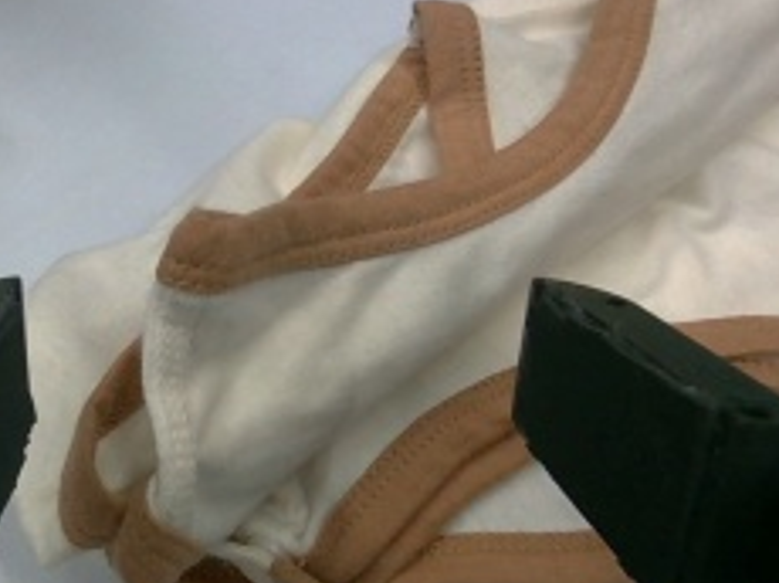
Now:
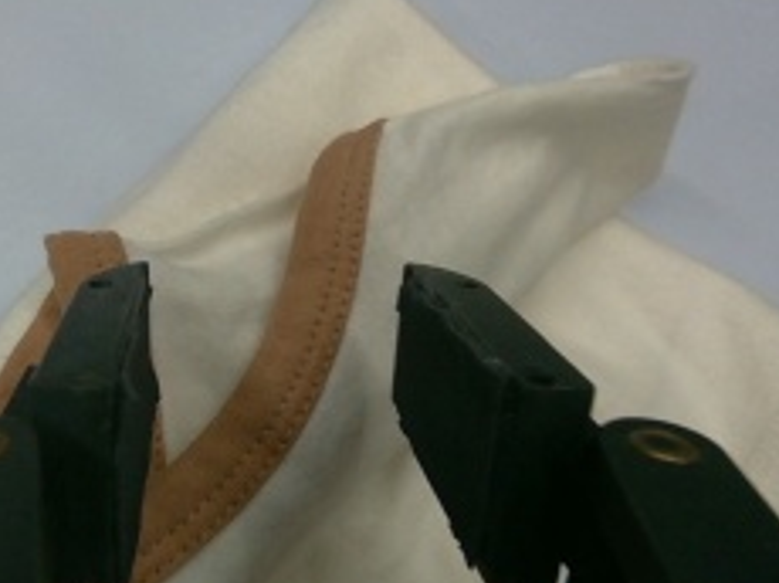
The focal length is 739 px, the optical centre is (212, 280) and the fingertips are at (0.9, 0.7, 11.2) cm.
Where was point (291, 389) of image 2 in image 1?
[598, 109]
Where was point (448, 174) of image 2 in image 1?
out of view
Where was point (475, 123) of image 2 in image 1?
out of view
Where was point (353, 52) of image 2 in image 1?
out of view
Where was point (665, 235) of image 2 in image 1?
out of view
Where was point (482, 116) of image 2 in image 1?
out of view
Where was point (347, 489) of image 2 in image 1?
[611, 229]
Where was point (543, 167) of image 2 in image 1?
out of view
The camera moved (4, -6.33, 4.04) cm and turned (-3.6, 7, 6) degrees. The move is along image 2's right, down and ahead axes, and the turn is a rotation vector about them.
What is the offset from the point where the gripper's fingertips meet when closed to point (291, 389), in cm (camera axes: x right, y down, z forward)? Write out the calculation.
Same point in image 1: (598, 109)
Lens distortion: small
Corrected for the turn = (598, 109) rotated by (3.6, -7, -6) degrees = (474, 36)
Shift in y = 36 - 389 = -353 px
Pixels from centre = 36 - 280 = -244 px
Depth = (focal length · move down - pixels from centre · move ahead) / shift = (739 · (-6.33) - (-244) · 4.04) / (-353) = (-4677.87 - (-985.76)) / (-353) = -3692.11 / (-353) = 10.5 cm
Right of the camera = (x - centre x) · depth / focal length = (291 - 212) · 10.5 / 739 = 1.1 cm
Down from the camera = (y - centre y) · depth / focal length = (389 - 280) · 10.5 / 739 = 1.5 cm
From the fingertips = (right, down, depth) - fingertips = (1.1, 1.5, 10.5) - (0.9, 0.7, 11.2) = (0.2, 0.8, -0.7) cm
Between the fingers? yes
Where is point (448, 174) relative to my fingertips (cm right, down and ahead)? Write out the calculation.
Same point in image 1: out of view, so can't triangulate
Estimated depth ≈ 12.3 cm
Right of the camera = (x - centre x) · depth / focal length = (448 - 212) · 12.3 / 739 = 3.9 cm
Down from the camera = (y - centre y) · depth / focal length = (174 - 280) · 12.3 / 739 = -1.8 cm
From the fingertips = (right, down, depth) - fingertips = (3.9, -1.8, 12.3) - (0.9, 0.7, 11.2) = (3.0, -2.5, 1.1) cm
Between the fingers? no
